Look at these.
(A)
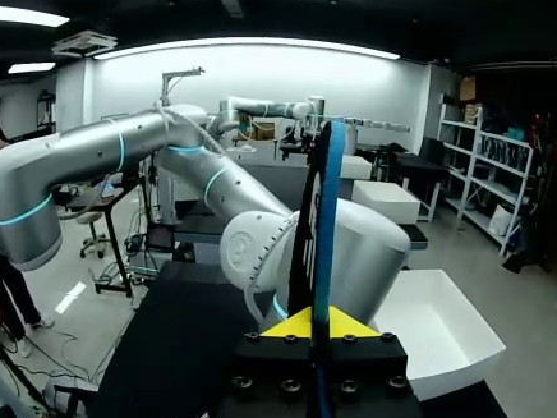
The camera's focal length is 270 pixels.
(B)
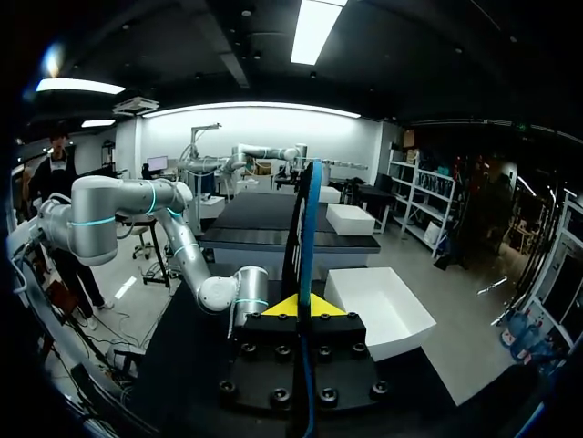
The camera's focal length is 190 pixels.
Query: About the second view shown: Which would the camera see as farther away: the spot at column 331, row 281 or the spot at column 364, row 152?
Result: Looking at the spot at column 331, row 281 and the spot at column 364, row 152, the one further back is the spot at column 364, row 152.
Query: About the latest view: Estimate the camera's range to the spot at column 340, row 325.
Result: The range from the camera to the spot at column 340, row 325 is 0.08 m.
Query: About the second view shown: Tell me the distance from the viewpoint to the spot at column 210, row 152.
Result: From where the picture was taken, the spot at column 210, row 152 is about 4.10 m away.
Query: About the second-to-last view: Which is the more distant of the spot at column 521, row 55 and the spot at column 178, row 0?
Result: Of the two, the spot at column 521, row 55 and the spot at column 178, row 0, the farther is the spot at column 178, row 0.
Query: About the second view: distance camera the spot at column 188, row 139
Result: In camera coordinates, the spot at column 188, row 139 has a depth of 3.91 m.
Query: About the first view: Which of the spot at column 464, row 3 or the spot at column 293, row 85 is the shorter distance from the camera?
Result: Comparing how far the spot at column 464, row 3 and the spot at column 293, row 85 are from the camera, the nearer is the spot at column 464, row 3.
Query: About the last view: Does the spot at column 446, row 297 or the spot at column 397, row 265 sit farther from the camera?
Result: Depth comparison of the spot at column 446, row 297 and the spot at column 397, row 265: the farther is the spot at column 397, row 265.
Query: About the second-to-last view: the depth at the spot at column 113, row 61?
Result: The spot at column 113, row 61 is at a depth of 4.11 m.
